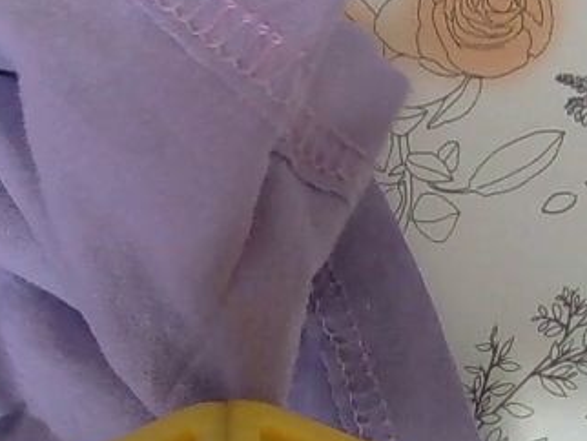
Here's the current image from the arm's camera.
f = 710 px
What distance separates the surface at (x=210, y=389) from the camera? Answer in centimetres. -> 10.7 cm.
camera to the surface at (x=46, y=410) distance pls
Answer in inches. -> 5.1 in.
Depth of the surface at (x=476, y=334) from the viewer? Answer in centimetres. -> 14.4 cm.
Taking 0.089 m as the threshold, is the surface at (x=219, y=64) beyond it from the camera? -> Yep.
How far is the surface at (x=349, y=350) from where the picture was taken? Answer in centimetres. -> 13.1 cm.
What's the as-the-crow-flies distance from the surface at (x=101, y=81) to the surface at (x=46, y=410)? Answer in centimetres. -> 6.2 cm.
